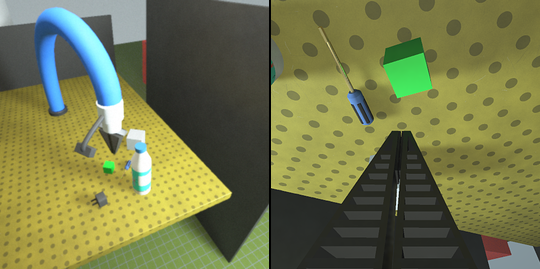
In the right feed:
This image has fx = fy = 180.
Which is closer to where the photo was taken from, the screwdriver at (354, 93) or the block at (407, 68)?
The block

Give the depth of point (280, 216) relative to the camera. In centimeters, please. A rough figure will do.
51 cm

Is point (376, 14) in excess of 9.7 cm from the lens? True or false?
True

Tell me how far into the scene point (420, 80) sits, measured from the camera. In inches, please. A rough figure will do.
5 in

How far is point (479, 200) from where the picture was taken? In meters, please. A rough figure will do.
0.37 m

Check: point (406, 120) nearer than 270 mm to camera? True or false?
True

